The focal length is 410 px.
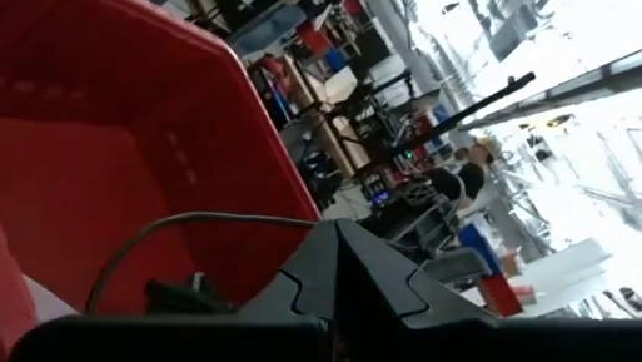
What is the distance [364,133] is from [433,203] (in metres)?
2.395

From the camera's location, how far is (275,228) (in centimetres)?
56.3

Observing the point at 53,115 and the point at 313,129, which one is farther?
the point at 313,129

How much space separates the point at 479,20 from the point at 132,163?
185.60 inches

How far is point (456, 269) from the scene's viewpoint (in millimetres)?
3316

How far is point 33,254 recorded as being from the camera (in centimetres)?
37.8

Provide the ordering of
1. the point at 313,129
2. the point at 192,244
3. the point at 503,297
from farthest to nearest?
the point at 503,297
the point at 313,129
the point at 192,244

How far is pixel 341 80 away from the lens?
2556 millimetres

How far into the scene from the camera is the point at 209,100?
56.3cm

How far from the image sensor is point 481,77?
176.86 inches

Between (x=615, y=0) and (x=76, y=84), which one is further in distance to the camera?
(x=615, y=0)

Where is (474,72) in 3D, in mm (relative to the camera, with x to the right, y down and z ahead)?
(1688, -1202, 4504)

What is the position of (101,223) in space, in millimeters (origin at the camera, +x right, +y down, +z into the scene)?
(-261, 51, 470)

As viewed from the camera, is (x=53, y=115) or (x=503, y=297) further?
(x=503, y=297)

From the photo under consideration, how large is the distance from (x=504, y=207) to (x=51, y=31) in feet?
15.578

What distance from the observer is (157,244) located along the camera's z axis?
0.541 meters

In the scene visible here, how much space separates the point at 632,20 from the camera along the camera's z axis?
8.996 ft

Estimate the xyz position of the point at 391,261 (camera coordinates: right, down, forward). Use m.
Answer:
(0.013, 0.015, 0.079)

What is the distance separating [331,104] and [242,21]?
0.745m

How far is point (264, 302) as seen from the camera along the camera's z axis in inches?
2.47

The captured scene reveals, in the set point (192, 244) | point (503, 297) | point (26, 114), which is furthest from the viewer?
point (503, 297)

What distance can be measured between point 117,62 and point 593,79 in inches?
129.78

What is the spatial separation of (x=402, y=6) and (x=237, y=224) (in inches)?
184.88
